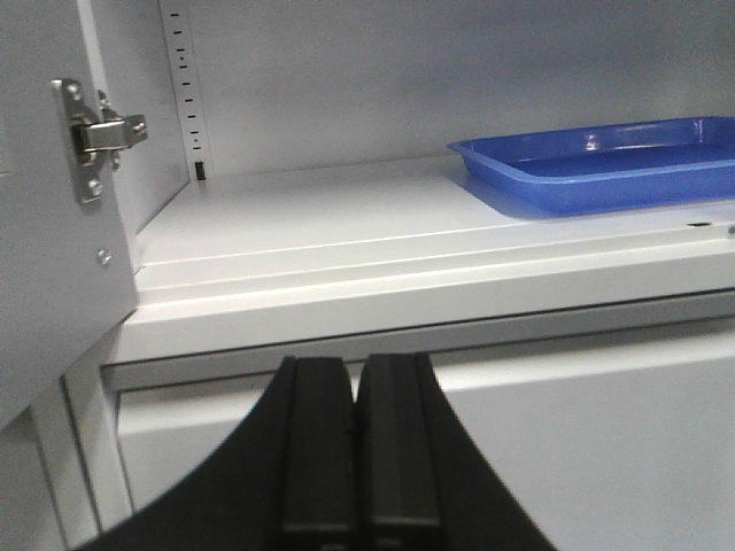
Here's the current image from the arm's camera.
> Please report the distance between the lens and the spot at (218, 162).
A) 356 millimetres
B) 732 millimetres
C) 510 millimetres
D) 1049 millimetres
B
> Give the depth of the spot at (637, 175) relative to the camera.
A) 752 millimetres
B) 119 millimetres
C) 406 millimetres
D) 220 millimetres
C
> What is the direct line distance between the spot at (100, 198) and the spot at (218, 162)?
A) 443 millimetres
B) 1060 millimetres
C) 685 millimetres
A
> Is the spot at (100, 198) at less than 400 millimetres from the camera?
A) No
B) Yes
B
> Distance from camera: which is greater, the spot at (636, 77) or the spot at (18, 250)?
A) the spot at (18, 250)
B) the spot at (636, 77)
B
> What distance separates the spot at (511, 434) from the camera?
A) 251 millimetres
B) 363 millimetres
B
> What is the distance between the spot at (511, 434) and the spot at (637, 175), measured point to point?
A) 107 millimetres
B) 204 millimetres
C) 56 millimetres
B
